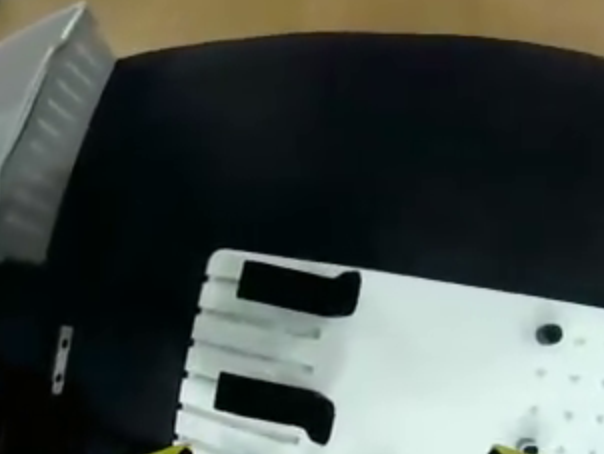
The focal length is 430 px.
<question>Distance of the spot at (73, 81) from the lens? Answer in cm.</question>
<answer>It's roughly 32.6 centimeters from the lens.</answer>
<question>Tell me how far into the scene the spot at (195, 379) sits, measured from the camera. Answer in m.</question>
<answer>It's roughly 0.237 meters from the lens.</answer>
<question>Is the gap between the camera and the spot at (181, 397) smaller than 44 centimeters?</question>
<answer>Yes</answer>
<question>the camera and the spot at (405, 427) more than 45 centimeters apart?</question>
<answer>No</answer>
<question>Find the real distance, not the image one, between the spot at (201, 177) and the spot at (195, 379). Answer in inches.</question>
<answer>I'd say 5.3 inches.</answer>
